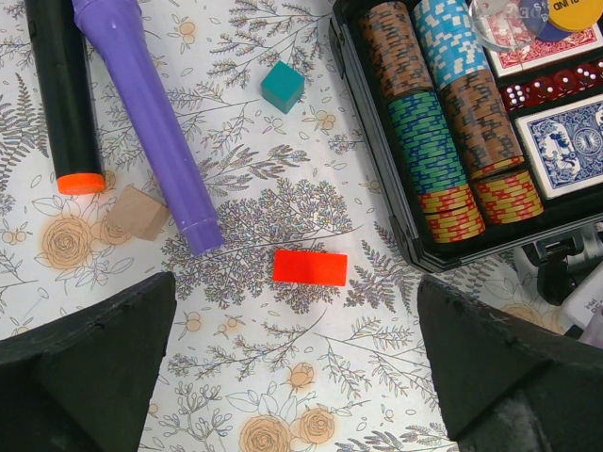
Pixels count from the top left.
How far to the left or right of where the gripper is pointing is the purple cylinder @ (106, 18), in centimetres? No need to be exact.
Roughly 14 cm left for the purple cylinder @ (106, 18).

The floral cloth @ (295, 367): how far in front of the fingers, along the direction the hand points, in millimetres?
Around 39 mm forward.

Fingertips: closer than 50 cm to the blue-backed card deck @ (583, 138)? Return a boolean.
True

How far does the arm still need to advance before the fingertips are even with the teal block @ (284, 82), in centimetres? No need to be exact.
The teal block @ (284, 82) is 21 cm ahead.

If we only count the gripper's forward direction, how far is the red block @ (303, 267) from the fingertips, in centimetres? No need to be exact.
9 cm in the pointing direction.

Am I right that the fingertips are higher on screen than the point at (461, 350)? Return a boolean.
True.

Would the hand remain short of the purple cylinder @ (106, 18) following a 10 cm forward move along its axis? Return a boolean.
True

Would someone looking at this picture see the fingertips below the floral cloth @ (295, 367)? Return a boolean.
False.

